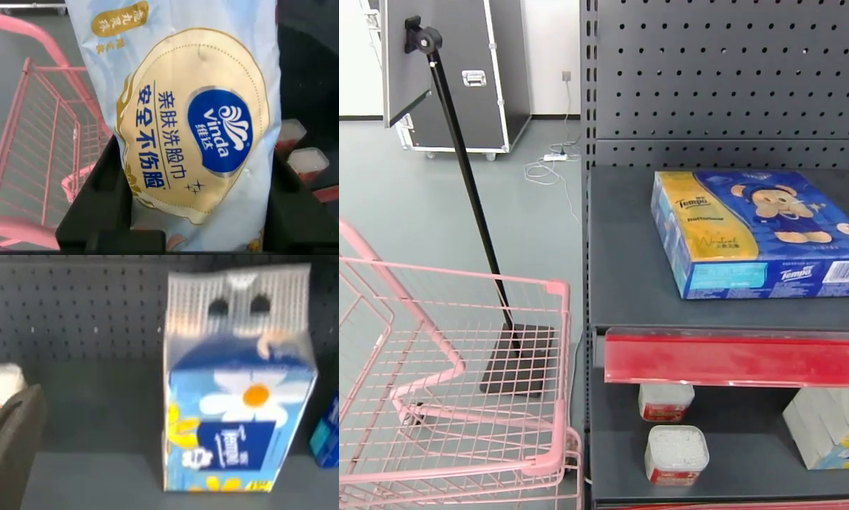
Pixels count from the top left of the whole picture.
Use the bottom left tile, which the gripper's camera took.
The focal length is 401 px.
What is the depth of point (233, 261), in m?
0.547
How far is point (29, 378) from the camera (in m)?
0.634
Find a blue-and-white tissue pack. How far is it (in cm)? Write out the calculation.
Pixel: (240, 401)
Edge pixels: (164, 378), (316, 378)
Size in pixels = 316 - 164 = 152 px
Actual size ≈ 14.0 cm
Depth = focal length · actual size / size in pixels = 401 · 14.0 / 152 = 36.9 cm
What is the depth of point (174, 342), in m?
0.374
